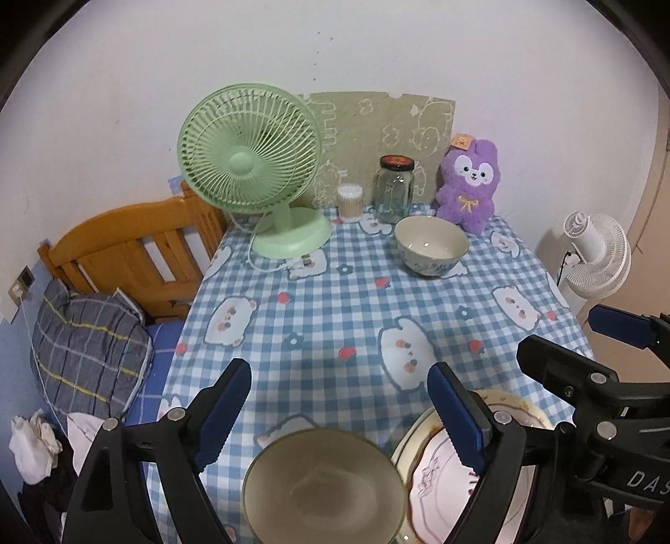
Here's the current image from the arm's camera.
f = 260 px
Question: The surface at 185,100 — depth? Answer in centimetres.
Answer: approximately 36.2 centimeters

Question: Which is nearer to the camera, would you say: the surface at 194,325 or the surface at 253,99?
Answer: the surface at 253,99

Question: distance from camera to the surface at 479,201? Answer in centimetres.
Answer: approximately 46.8 centimeters

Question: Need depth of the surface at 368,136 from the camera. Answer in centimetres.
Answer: approximately 48.0 centimeters

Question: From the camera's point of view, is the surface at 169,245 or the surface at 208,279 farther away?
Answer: the surface at 169,245

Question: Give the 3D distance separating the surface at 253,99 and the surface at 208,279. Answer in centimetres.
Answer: approximately 33.0 centimeters

